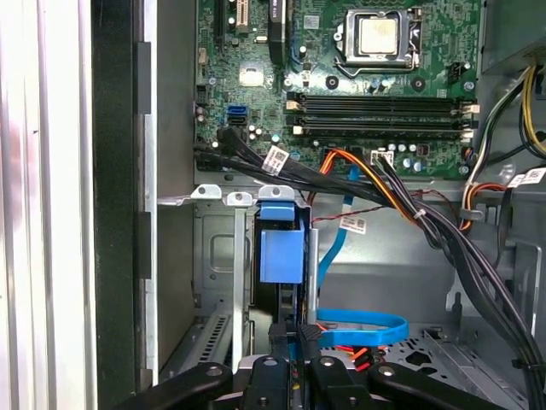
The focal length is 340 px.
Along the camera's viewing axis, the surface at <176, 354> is 25.1 centimeters out.
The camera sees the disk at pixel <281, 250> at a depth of 16.8 centimeters.
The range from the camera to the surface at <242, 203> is 16.6 centimeters.
